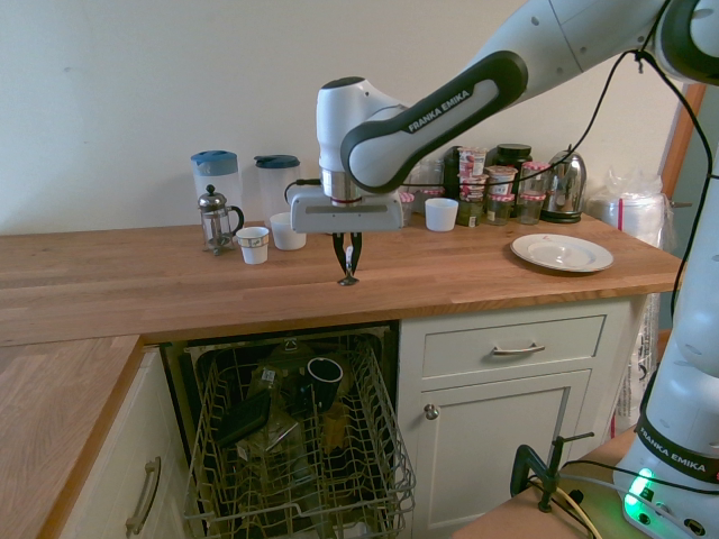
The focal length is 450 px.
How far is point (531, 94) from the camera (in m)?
0.552
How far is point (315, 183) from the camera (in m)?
0.766
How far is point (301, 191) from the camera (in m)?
0.772
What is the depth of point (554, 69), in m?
0.528
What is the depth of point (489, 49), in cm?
52.8
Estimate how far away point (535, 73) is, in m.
0.527
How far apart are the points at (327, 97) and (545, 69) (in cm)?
29.8
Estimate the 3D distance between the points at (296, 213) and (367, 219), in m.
0.126
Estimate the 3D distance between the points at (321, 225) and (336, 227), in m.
0.026
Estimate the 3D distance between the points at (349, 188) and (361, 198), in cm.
4.4
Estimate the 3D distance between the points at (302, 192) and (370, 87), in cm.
20.5
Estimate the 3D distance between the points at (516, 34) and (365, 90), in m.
0.222
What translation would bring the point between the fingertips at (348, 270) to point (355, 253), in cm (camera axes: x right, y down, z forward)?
1.3, -3.1, -3.4
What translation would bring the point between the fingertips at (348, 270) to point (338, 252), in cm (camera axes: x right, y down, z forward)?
-1.8, -3.3, -3.6
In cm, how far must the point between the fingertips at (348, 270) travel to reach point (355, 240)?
7.4
